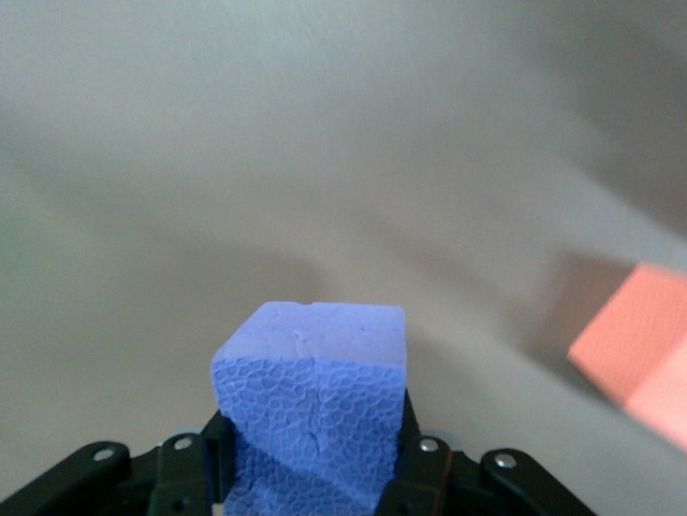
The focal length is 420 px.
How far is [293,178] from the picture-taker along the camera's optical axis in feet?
0.74

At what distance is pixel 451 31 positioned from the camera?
0.20m

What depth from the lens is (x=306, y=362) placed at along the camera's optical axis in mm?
120

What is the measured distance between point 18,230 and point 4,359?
87mm

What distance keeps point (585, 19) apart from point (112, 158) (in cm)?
25.7

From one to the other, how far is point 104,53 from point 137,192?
0.08 m

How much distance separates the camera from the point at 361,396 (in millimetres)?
119

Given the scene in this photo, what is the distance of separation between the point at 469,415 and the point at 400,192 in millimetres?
133

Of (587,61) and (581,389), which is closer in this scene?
(587,61)

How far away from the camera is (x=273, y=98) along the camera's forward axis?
22.0cm

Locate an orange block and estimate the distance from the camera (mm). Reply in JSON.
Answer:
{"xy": [640, 349], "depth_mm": 180}

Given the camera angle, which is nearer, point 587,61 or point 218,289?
point 587,61

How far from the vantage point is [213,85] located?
0.22 meters

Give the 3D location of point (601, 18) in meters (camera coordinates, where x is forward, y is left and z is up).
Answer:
(0.196, -0.121, 0.116)

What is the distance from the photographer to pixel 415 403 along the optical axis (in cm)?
24.2

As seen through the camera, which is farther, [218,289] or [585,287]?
[218,289]

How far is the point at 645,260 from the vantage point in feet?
0.70

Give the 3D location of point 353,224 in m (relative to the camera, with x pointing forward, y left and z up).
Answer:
(0.227, -0.004, 0.021)
